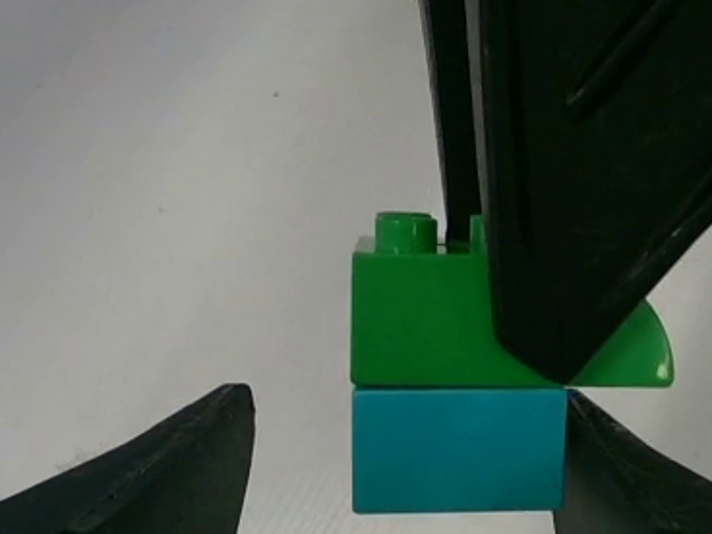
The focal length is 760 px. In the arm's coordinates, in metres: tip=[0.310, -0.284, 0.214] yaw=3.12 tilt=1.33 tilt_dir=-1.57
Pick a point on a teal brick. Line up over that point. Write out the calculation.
Teal brick: pixel (453, 447)
Spot straight below the gripper: (393, 404)
Gap right in the image ≈ 0.013 m
Gap up in the image ≈ -0.019 m
Image right, in the arm's axes = (cos(yaw), sin(yaw)) = (cos(3.12), sin(3.12)) = (-1.000, 0.022)
Image up, in the arm's axes = (-sin(yaw), cos(yaw)) = (-0.022, -1.000)
Move = gap right × image right + gap up × image up = 0.013 × (-1.000, 0.022) + (-0.019) × (-0.022, -1.000) = (-0.013, 0.019) m
Target = tip + move = (0.310, -0.284) + (-0.013, 0.019) = (0.297, -0.265) m
Distance to move = √((-0.013)² + 0.019²) = 0.023 m
Lined up already (within 0.02 m)? 0.023 ≥ 0.02, so no
